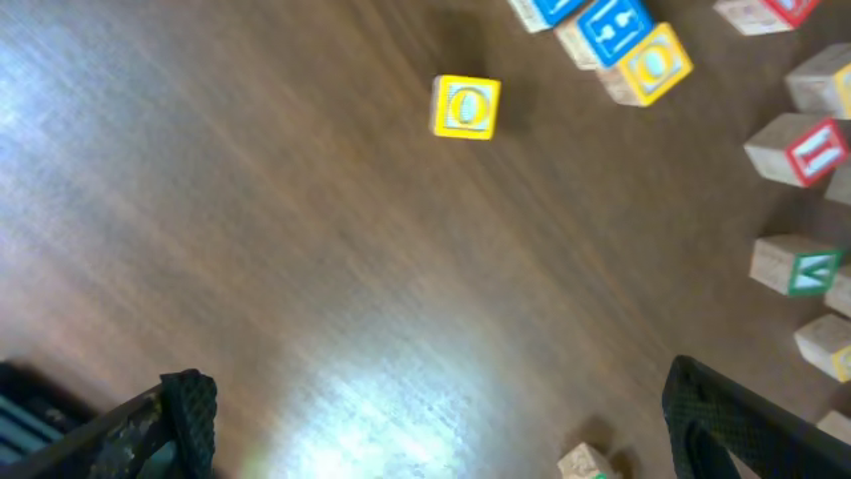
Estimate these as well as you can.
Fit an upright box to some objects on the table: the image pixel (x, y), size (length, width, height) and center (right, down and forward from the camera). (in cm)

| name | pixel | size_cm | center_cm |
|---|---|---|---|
| wooden letter block | [658, 63] | [3.6, 2.9, 3.4] | [11.7, -9.4, 23.9] |

